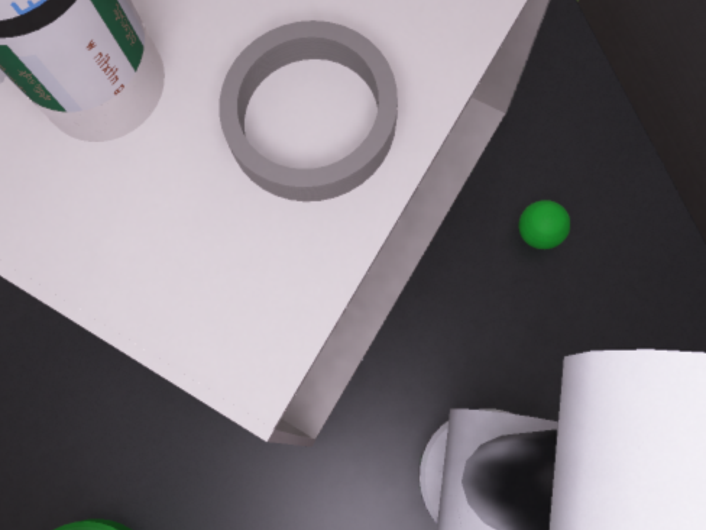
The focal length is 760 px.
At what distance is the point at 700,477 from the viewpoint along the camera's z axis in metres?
0.213

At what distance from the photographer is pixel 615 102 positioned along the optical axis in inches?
28.91

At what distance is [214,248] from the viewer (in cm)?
41.5

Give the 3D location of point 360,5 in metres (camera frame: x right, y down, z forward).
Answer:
(0.004, -0.150, 0.447)

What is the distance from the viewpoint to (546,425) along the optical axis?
0.537 metres

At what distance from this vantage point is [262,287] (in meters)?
0.408

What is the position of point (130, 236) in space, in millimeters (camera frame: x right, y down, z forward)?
(-125, -16, 418)

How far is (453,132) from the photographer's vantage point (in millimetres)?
725

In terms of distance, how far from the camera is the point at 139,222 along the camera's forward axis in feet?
1.377

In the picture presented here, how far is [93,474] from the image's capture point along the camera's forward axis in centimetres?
66.4

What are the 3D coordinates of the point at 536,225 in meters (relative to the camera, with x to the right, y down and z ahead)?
(0.155, -0.033, 0.667)

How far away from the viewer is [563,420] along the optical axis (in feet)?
0.833
